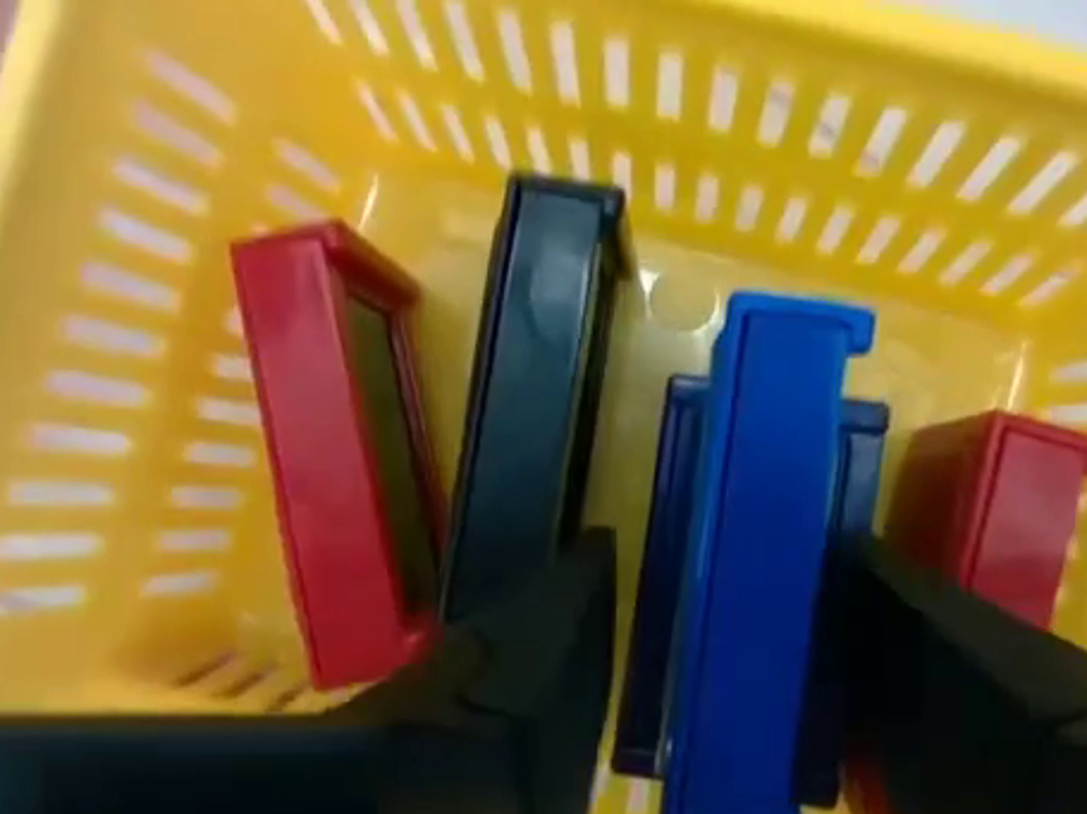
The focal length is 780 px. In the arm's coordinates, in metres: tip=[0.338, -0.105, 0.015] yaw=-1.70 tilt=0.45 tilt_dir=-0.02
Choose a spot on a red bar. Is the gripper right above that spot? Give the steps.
Red bar: pixel (311, 273)
Spot straight below the gripper: (730, 560)
Error right in the picture ≈ -0.057 m
Error up in the picture ≈ 0.039 m
Picture right, in the arm's axes = (cos(yaw), sin(yaw)) = (cos(-1.70), sin(-1.70)) = (-0.129, -0.992)
Picture up, in the arm's axes = (-sin(yaw), cos(yaw)) = (0.992, -0.129)
Move = error right × picture right + error up × picture up = -0.057 × (-0.129, -0.992) + 0.039 × (0.992, -0.129) = (0.046, 0.052) m
Target = tip + move = (0.338, -0.105) + (0.046, 0.052) = (0.384, -0.053) m
Length of the move = √(0.046² + 0.052²) = 0.069 m
Lined up (within 0.02 m)? 0.069 ≥ 0.02, so no
